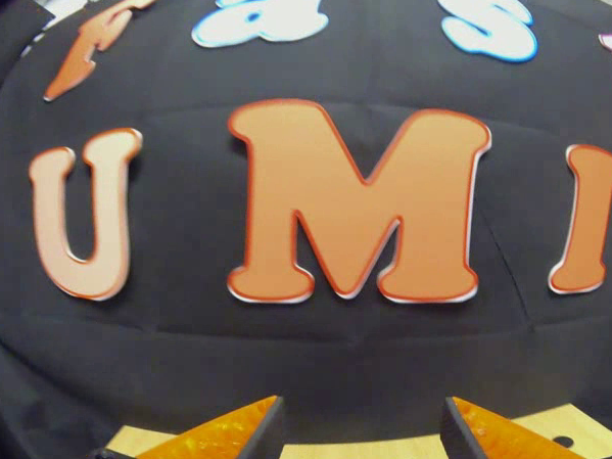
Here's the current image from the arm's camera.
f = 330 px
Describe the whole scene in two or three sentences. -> Large cutout letters, some orange or peach and others blue and white, are attached to a dark cloth backdrop. A light wooden surface shows along the bottom edge, with the two orange and black gripper fingers in front of it. No object is being held between the fingers.
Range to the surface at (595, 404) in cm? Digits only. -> 49.5
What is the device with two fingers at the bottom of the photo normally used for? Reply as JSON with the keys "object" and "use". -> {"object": "gripper", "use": "grasping and holding objects"}
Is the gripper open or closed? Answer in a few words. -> It is open.
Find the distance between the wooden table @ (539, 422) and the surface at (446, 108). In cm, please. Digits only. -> 76.5
